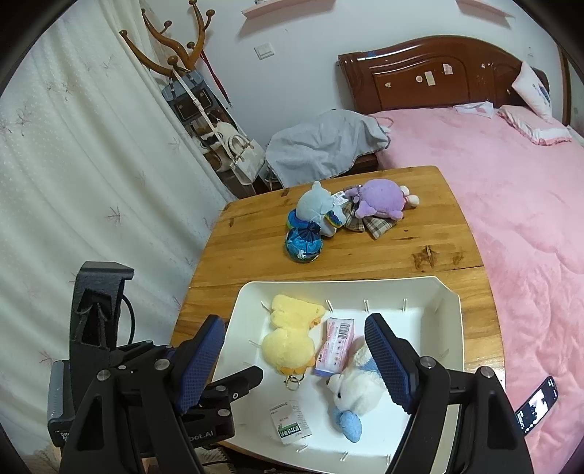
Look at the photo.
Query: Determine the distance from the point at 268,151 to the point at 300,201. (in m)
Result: 0.599
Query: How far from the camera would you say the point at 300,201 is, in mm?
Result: 449
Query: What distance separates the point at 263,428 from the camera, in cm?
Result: 25.9
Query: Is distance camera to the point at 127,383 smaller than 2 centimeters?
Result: nope
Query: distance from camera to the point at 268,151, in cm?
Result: 91.6
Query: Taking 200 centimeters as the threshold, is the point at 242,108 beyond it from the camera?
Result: nope
